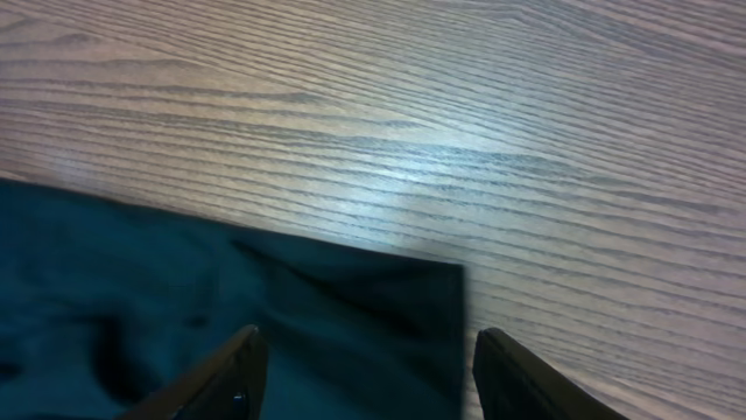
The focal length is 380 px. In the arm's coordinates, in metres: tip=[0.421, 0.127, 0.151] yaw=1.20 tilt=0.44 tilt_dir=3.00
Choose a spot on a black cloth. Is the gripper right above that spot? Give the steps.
Black cloth: pixel (135, 284)
Spot straight below the gripper: (395, 261)
Error right in the picture ≈ -0.192 m
Error up in the picture ≈ -0.022 m
Picture right, in the arm's axes = (cos(yaw), sin(yaw)) = (cos(1.20), sin(1.20)) = (0.362, 0.932)
Picture up, in the arm's axes = (-sin(yaw), cos(yaw)) = (-0.932, 0.362)
Move = error right * picture right + error up * picture up = -0.192 * (0.362, 0.932) + (-0.022) * (-0.932, 0.362) = (-0.049, -0.187) m
New position = tip + move = (0.421, 0.127) + (-0.049, -0.187) = (0.372, -0.060) m
Length of the move = sqrt((-0.049)^2 + (-0.187)^2) = 0.193 m
Lined up (within 0.02 m)? 0.193 >= 0.02, so no
